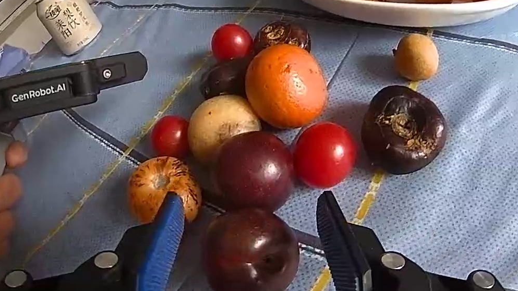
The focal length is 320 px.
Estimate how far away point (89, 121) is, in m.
0.256
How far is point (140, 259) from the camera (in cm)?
7.8
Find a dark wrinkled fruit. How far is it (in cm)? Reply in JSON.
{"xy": [404, 128], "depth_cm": 14.0}
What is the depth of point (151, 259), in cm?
8.0
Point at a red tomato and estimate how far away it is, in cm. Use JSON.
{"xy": [230, 40], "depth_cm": 21.4}
